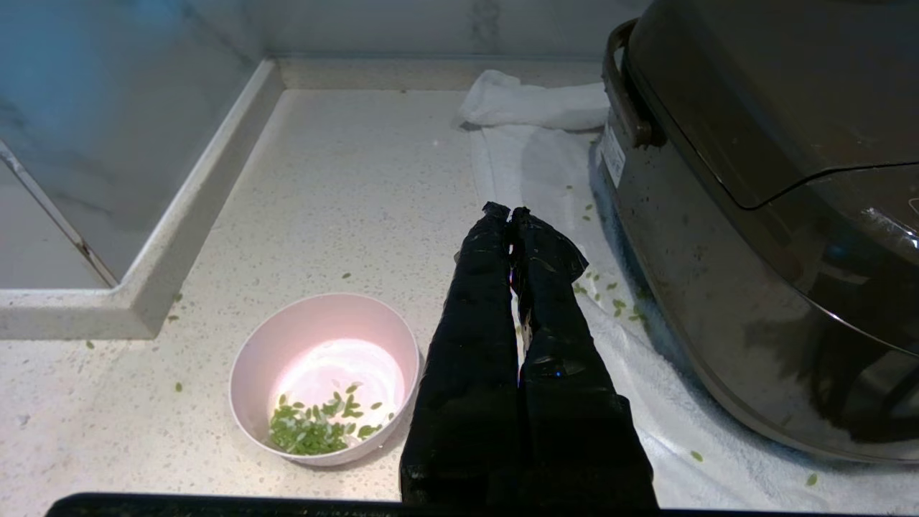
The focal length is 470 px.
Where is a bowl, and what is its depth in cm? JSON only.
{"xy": [333, 345], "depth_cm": 35.1}
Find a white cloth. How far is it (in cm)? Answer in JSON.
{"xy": [534, 160], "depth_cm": 51.7}
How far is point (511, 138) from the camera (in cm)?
54.4
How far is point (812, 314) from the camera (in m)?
0.21
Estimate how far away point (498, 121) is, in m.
0.56
